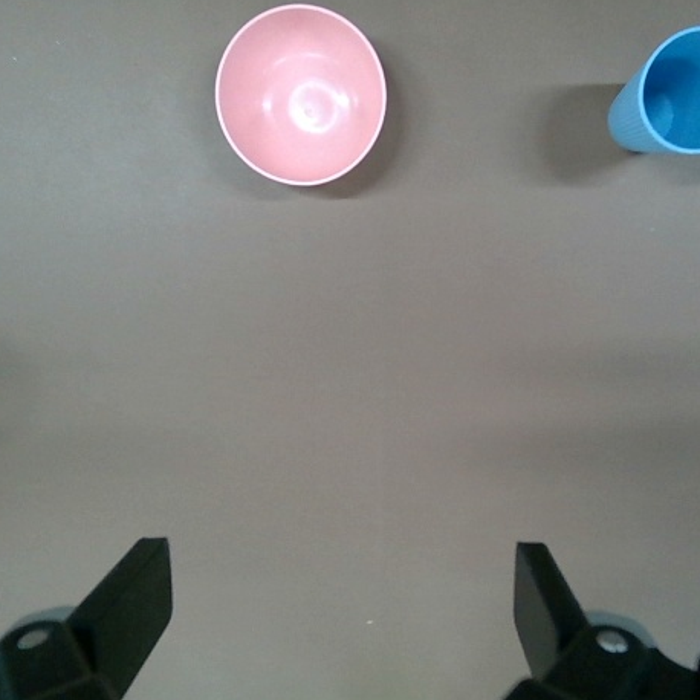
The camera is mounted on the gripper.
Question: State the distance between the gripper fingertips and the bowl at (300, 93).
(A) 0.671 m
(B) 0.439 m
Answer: B

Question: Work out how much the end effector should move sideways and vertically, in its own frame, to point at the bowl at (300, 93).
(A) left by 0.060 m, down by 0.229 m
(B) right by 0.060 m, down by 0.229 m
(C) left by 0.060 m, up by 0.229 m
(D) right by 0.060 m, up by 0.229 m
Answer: C

